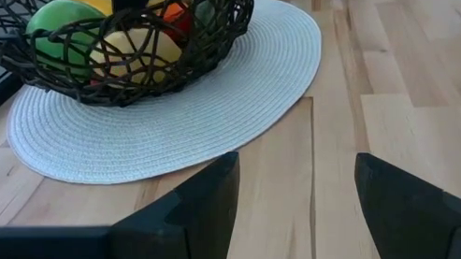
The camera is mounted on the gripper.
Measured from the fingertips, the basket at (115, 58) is 8.7in away.
